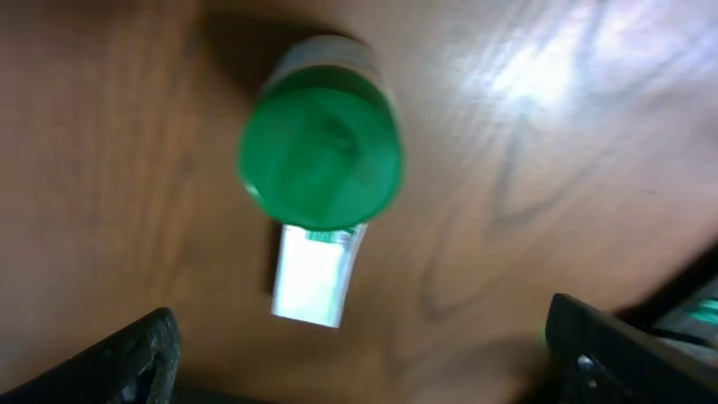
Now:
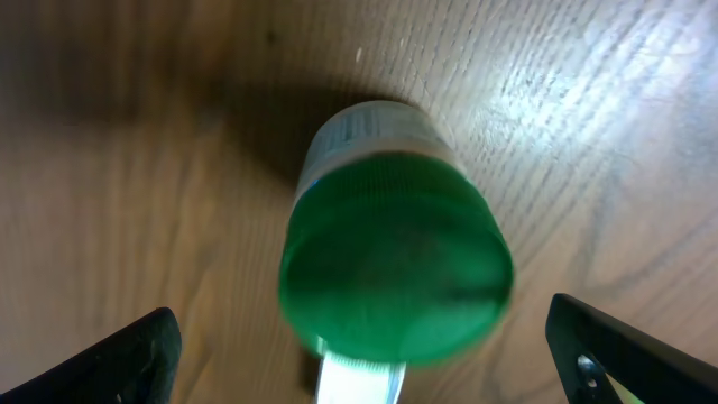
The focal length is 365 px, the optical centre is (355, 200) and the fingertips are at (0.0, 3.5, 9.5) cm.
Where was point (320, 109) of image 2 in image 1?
[285, 41]
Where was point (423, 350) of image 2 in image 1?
[345, 220]
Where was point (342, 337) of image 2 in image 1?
[282, 200]
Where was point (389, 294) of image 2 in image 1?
[315, 166]
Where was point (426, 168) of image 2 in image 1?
[351, 79]
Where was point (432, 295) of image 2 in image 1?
[345, 169]
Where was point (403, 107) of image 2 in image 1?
[352, 42]
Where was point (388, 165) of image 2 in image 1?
[323, 73]
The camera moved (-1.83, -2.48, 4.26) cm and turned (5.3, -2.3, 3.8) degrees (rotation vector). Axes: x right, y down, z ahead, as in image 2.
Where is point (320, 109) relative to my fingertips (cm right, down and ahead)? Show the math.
In image 1: (285, 41)
Lens distortion: small
Corrected for the turn = (285, 41) rotated by (-5.3, 2.3, -3.8) degrees = (293, 85)
Parallax in x = 293 − 320 = -27 px
Pixels from centre = 293 − 355 = -62 px
Depth = (focal length × move right − pixels from centre × move ahead) / parallax = (365 × (-1.83) − (-62) × 4.26) / (-27) = (-667.95 − (-264.12)) / (-27) = -403.83 / (-27) = 15.0 cm
Right of the camera = (x − centre x) × depth / focal length = (320 − 355) × 15.0 / 365 = -1.4 cm
Down from the camera = (y − centre y) × depth / focal length = (109 − 200) × 15.0 / 365 = -3.7 cm
From the fingertips = (right, down, depth) − fingertips = (-1.4, -3.7, 15.0) − (0.0, 3.5, 9.5) = (-1.4, -7.2, 5.5) cm
Would the fingertips close on that exact spot? no
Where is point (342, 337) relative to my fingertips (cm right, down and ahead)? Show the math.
In image 1: (282, 200)
Lens distortion: small
Corrected for the turn = (282, 200) rotated by (-5.3, 2.3, -3.8) degrees = (298, 238)
Parallax in y = 238 − 337 = -99 px
Pixels from centre = 238 − 200 = 38 px
Depth = (focal length × move down − pixels from centre × move ahead) / parallax = (365 × (-2.48) − 38 × 4.26) / (-99) = (-905.2 − 161.88) / (-99) = -1067.08 / (-99) = 10.8 cm
Right of the camera = (x − centre x) × depth / focal length = (342 − 355) × 10.8 / 365 = -0.4 cm
Down from the camera = (y − centre y) × depth / focal length = (337 − 200) × 10.8 / 365 = 4.1 cm
From the fingertips = (right, down, depth) − fingertips = (-0.4, 4.1, 10.8) − (0.0, 3.5, 9.5) = (-0.4, 0.6, 1.3) cm
Would the fingertips close on that exact spot? maybe
